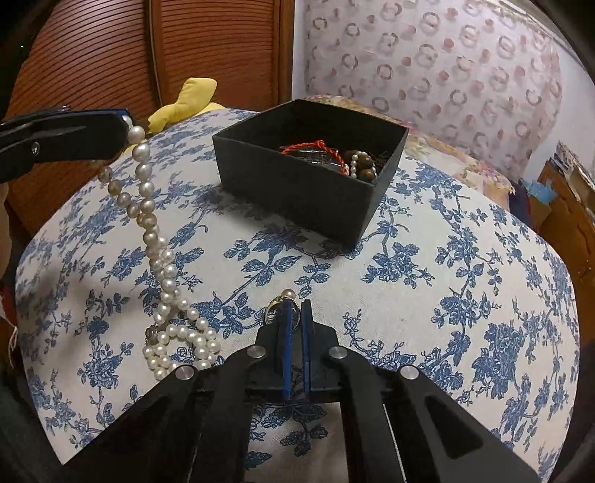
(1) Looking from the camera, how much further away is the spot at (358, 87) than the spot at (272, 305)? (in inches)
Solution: 57.8
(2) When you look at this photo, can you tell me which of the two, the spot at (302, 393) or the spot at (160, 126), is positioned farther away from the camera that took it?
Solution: spot at (160, 126)
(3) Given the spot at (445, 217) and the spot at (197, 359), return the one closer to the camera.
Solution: spot at (197, 359)
